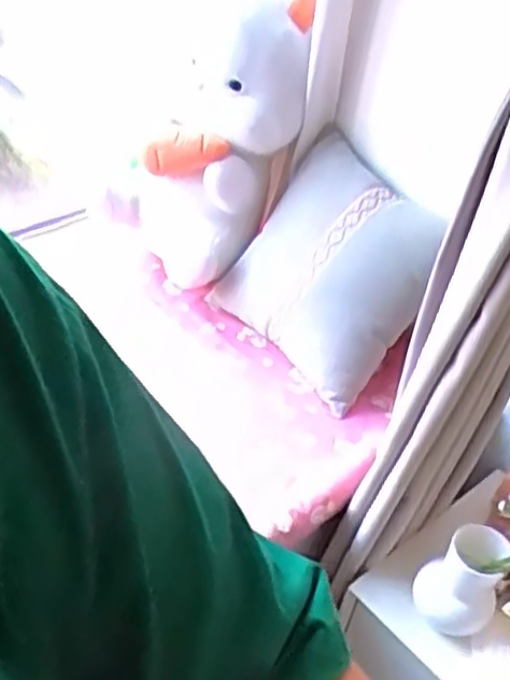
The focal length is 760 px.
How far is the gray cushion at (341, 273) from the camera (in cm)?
124.7
